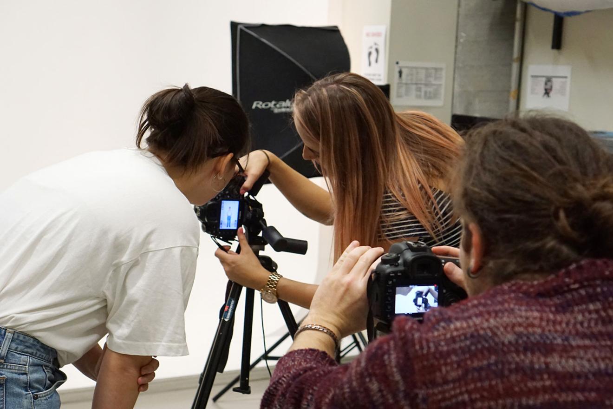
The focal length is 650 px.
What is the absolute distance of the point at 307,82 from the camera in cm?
236

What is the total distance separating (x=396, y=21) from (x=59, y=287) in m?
2.04

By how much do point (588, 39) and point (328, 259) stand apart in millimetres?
1466

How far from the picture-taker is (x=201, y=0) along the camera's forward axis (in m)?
2.70

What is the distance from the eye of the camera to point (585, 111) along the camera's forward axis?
8.76 ft

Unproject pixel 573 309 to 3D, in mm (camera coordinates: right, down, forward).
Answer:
(276, 108, 670)

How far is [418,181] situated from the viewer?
1.51 m

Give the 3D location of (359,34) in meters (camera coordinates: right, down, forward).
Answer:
(0.24, -0.75, 2.88)

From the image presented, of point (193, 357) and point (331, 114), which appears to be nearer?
point (331, 114)

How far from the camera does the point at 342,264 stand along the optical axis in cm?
100

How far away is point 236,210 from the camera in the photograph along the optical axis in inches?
67.9

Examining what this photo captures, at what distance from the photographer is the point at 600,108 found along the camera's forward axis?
2.61 metres

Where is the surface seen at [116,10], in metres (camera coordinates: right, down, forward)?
(-0.75, -0.77, 2.57)

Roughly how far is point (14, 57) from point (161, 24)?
0.58m

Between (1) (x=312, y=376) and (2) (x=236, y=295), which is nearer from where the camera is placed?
(1) (x=312, y=376)

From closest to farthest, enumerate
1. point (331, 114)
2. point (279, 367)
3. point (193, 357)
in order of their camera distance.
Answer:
1. point (279, 367)
2. point (331, 114)
3. point (193, 357)

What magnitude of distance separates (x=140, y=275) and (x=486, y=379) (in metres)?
0.71

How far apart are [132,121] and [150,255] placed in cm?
164

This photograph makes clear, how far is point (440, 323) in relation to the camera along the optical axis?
0.68 m

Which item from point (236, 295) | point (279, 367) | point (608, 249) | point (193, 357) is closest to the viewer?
point (608, 249)

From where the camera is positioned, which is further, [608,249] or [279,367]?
[279,367]

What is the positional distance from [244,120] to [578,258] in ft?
2.80

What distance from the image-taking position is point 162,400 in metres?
2.56
